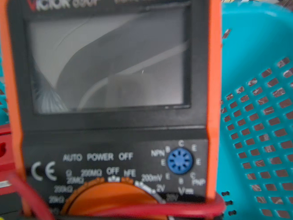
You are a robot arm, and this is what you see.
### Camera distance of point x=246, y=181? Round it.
7 inches.

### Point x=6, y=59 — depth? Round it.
2 inches.

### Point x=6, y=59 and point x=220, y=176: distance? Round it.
9 inches.

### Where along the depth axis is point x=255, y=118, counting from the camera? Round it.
7 inches.

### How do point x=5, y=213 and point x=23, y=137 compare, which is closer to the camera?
Point x=23, y=137.

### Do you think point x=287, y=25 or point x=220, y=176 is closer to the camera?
Point x=287, y=25.

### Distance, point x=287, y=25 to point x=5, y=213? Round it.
11 inches.

